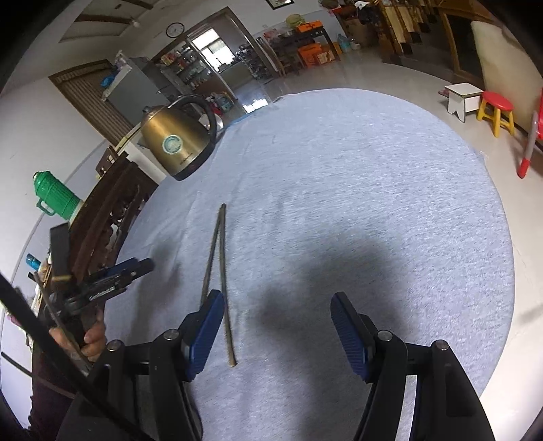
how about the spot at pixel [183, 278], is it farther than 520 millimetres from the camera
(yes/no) no
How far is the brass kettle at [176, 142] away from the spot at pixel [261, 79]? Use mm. 4586
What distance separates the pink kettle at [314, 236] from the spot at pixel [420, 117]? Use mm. not visible
